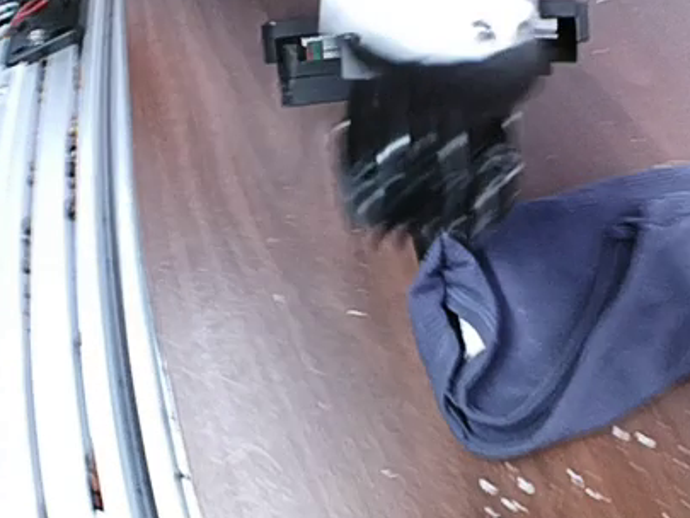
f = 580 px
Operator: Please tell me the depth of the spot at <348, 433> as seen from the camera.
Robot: 206 millimeters.
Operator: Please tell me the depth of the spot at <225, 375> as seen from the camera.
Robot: 226 millimeters.
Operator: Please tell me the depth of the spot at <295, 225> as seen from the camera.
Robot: 255 millimeters.
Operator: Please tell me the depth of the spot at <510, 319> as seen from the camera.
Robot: 207 millimeters.
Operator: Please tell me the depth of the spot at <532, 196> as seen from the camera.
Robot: 243 millimeters.
